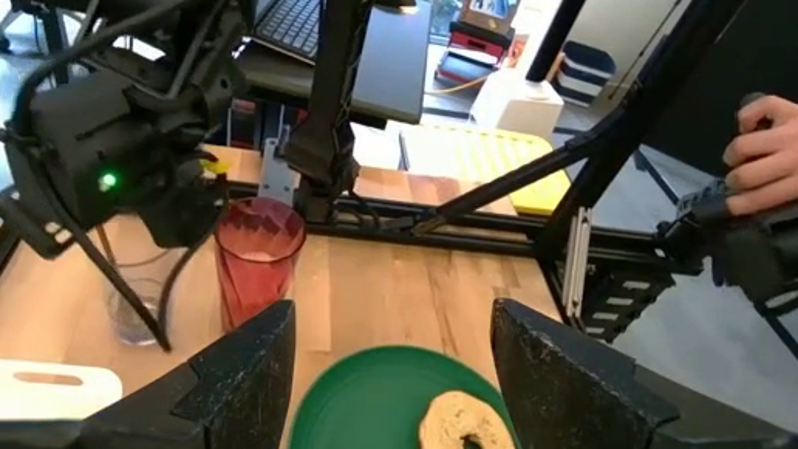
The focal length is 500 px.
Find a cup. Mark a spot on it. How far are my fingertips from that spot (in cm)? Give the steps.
Where the fingertips would meet: at (391, 319), depth ≈ 11.0 cm
Cup: at (259, 228), depth ≈ 50.2 cm
Forward = object depth − fingertip depth = 50.2 − 11.0 = 39.2 cm
Right of the fingertips ≈ -9.6 cm
Down from the fingertips ≈ -2.2 cm
Straight-line distance = √(forward² + right² + down²) = √(39.2² + (-9.6)² + (-2.2)²) = 40.4 cm
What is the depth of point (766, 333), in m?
2.193
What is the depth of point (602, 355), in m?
0.077
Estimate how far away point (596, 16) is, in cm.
327.5
